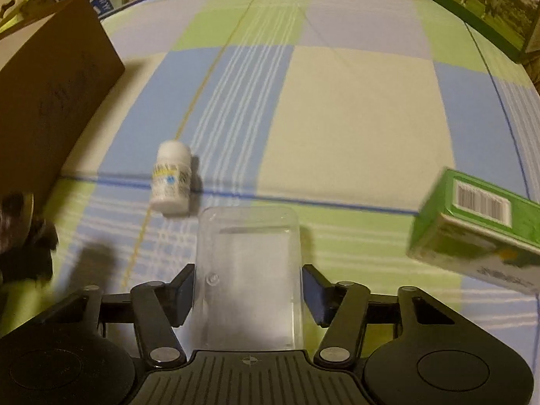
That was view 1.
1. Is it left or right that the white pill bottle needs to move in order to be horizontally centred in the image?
right
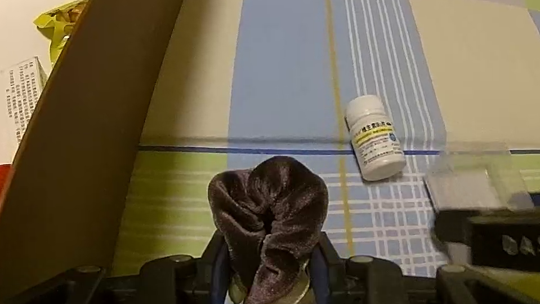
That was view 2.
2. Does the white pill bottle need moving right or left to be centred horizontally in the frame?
left
